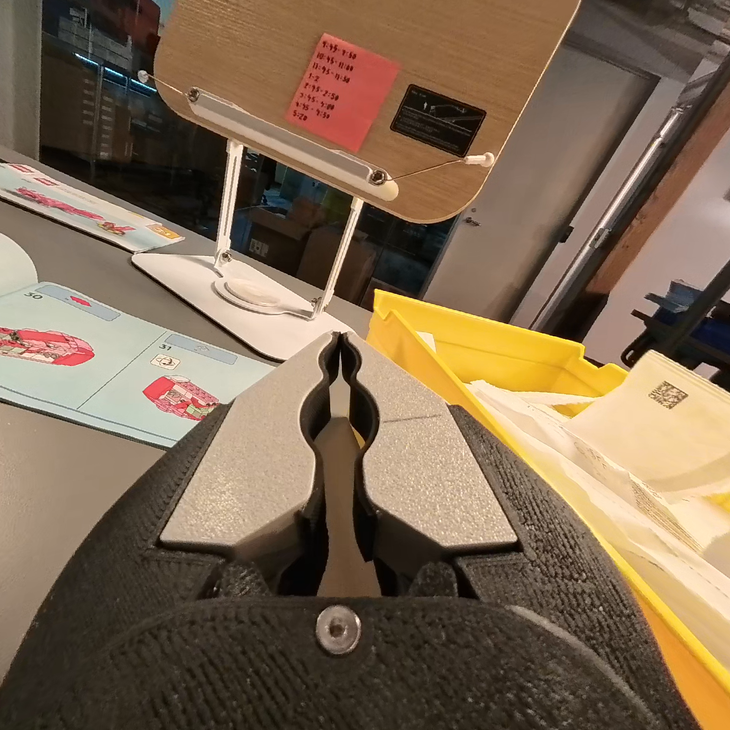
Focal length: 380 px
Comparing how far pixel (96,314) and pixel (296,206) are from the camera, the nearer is pixel (96,314).
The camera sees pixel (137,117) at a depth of 3.42 m.
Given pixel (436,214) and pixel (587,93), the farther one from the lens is pixel (587,93).
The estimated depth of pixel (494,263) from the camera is 3.92 m.
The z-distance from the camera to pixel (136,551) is 0.06 m.
